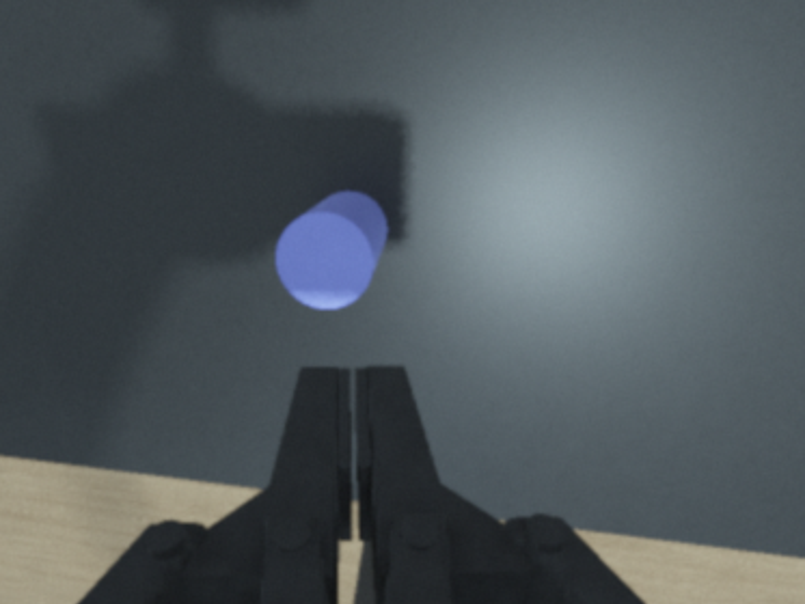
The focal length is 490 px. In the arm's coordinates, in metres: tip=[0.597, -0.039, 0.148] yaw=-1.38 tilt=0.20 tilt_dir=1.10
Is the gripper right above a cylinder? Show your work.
Cylinder: at (333, 251)
Where the gripper would land: (399, 237)
Offset right in the picture: about -0.021 m
Offset up in the picture: about 0.007 m (as if seen from straight overhead; perspective puts the point's pixel below the landing spot)
Picture right, in the arm's axes = (cos(yaw), sin(yaw)) = (cos(-1.38), sin(-1.38)) = (0.190, -0.982)
Picture up, in the arm's axes = (-sin(yaw), cos(yaw)) = (0.982, 0.190)
Move = offset right * picture right + offset up * picture up = -0.021 * (0.190, -0.982) + 0.007 * (0.982, 0.190) = (0.003, 0.022) m
Goal = tip + move = (0.597, -0.039) + (0.003, 0.022) = (0.600, -0.017) m
Length of the move = sqrt(0.003^2 + 0.022^2) = 0.022 m
Lined up (within 0.02 m)? 0.022 >= 0.02, so no
